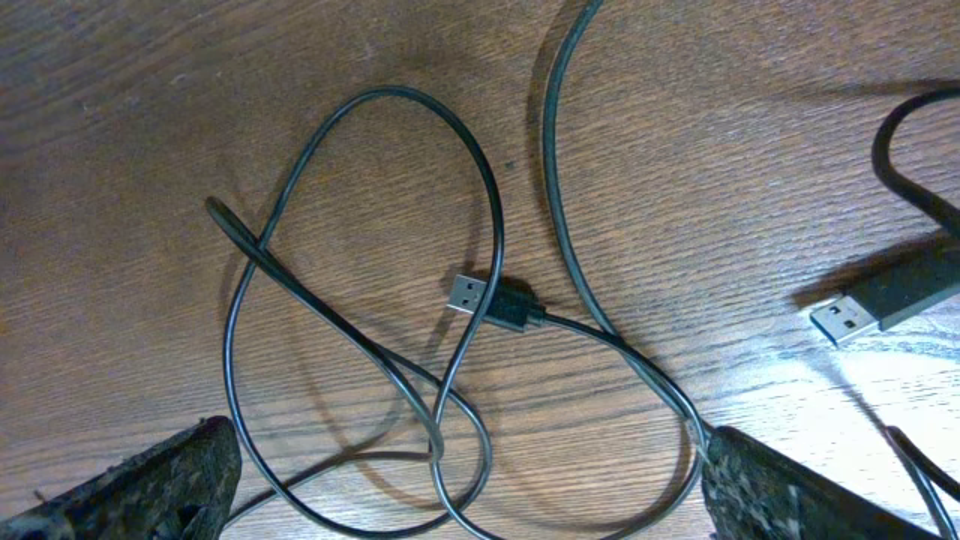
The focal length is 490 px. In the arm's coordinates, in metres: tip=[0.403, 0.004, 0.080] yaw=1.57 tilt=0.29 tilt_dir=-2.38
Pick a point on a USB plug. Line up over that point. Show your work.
USB plug: pixel (477, 291)
Going straight down, the gripper lands at: (523, 318)
Gap right in the picture: about -0.017 m
Gap up in the picture: about 0.009 m
Picture right, in the arm's axes = (cos(yaw), sin(yaw)) = (cos(1.57), sin(1.57)) = (0.001, 1.000)
Picture up, in the arm's axes = (-sin(yaw), cos(yaw)) = (-1.000, 0.001)
Move = gap right * picture right + gap up * picture up = -0.017 * (0.001, 1.000) + 0.009 * (-1.000, 0.001) = (-0.009, -0.017) m
Goal = tip + move = (0.403, 0.004) + (-0.009, -0.017) = (0.394, -0.013) m
Length of the move = sqrt((-0.009)^2 + (-0.017)^2) = 0.019 m
Lined up before moving (within 0.02 m)? 0.019 < 0.02, so yes
